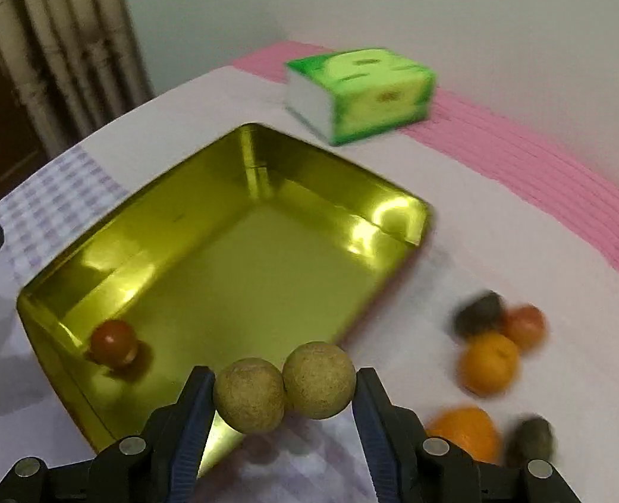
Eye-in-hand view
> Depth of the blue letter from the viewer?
I don't see any blue letter in this image.
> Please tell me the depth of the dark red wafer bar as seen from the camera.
There isn't a dark red wafer bar in this view.
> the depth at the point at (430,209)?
about 22.1 centimeters
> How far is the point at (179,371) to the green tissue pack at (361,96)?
about 27.7 centimeters
